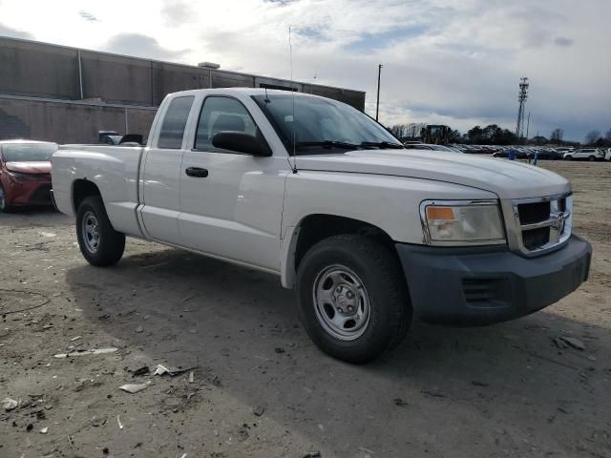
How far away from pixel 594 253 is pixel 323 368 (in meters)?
5.42

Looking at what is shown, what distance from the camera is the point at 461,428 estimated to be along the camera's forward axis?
2748 millimetres

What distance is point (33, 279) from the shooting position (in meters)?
5.47

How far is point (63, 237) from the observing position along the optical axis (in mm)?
7930

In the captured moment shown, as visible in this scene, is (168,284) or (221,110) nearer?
(221,110)

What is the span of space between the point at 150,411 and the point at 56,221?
25.1ft

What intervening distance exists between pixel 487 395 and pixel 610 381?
3.06 ft

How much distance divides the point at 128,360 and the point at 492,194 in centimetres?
268

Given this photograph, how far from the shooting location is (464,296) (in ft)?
9.44

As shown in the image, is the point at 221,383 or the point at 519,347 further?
the point at 519,347

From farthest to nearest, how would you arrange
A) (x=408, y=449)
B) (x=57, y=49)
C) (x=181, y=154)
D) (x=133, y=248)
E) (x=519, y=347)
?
(x=57, y=49) → (x=133, y=248) → (x=181, y=154) → (x=519, y=347) → (x=408, y=449)

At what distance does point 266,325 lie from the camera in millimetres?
4207

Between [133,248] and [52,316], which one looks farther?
[133,248]

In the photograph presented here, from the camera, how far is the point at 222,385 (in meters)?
3.18

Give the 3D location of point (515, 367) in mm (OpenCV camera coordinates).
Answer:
(1469, 974, 3498)

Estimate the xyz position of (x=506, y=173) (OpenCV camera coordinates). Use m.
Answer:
(1.33, -0.37, 3.31)

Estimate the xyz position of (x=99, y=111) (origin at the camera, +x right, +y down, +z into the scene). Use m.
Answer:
(-13.61, -7.80, 33.00)

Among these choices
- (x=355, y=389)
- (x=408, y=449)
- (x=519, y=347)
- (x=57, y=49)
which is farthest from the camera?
(x=57, y=49)

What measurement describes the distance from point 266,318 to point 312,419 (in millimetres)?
1635

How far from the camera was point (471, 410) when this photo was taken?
2938 mm

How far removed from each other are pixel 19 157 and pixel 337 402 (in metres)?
10.5

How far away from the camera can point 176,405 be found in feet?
9.68

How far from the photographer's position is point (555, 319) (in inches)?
175
